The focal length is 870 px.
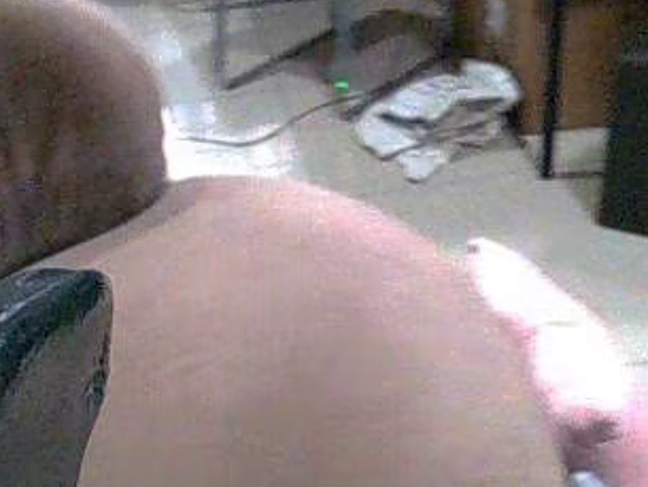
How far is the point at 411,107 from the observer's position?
1.639m

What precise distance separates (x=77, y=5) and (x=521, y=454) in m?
0.570

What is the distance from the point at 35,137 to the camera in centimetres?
79.6

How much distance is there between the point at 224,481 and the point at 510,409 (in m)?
0.208

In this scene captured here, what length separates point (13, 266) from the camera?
812 millimetres

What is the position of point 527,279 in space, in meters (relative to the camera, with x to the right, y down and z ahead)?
(0.189, 0.034, 0.806)

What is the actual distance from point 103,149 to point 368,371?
36.7 centimetres

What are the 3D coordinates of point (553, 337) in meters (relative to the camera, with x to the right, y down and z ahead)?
(0.193, 0.079, 0.734)

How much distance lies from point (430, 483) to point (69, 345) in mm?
490

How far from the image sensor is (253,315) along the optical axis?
0.688 meters

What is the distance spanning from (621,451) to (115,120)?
0.537m

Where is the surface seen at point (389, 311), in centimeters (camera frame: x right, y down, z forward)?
(5.2, 5.4, 69.0)

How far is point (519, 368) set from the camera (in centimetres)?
66.9

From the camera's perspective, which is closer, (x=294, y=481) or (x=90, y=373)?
(x=90, y=373)

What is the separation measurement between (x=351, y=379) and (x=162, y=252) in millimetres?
256

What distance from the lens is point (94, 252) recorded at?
2.682 feet

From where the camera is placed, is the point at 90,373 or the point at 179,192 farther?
the point at 179,192

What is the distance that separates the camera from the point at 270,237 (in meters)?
0.796

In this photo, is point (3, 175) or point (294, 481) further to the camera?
point (3, 175)

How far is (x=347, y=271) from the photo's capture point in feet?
2.421

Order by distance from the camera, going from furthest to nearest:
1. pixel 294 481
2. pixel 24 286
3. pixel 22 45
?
pixel 22 45 > pixel 294 481 > pixel 24 286

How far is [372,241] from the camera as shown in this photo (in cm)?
78.9

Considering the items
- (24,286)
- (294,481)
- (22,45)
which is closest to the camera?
(24,286)
